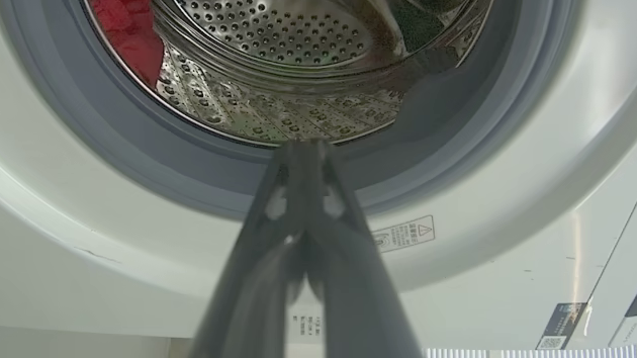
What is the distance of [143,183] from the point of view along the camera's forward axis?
37.5cm

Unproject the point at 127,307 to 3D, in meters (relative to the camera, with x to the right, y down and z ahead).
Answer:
(-0.166, 0.111, 0.442)

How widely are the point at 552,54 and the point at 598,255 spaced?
0.17 m

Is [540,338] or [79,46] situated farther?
[540,338]

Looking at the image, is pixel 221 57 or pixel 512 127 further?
pixel 221 57

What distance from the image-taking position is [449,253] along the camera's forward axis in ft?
1.32

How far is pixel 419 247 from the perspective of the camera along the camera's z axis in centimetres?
40.8

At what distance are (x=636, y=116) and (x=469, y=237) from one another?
0.476 feet

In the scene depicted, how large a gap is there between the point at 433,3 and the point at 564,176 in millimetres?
373

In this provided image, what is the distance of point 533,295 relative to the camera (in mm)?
412

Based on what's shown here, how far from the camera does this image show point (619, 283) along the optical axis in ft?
1.32

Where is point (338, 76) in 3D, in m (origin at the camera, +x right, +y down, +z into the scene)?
(0.029, -0.158, 0.754)

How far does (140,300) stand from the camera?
43.3cm

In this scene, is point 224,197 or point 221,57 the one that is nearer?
point 224,197

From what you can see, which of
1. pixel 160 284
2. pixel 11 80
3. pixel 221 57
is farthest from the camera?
pixel 221 57

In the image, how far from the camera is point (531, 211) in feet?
1.21

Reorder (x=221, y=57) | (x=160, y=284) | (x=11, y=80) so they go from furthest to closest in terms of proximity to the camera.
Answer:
(x=221, y=57) > (x=160, y=284) > (x=11, y=80)

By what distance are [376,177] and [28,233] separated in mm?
273

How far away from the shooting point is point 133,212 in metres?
0.40

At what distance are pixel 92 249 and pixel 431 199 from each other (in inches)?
10.62

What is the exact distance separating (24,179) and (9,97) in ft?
0.23

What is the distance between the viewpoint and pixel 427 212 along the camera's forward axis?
0.39m

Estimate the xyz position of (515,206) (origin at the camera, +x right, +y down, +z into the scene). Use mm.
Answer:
(144, 20, 372)
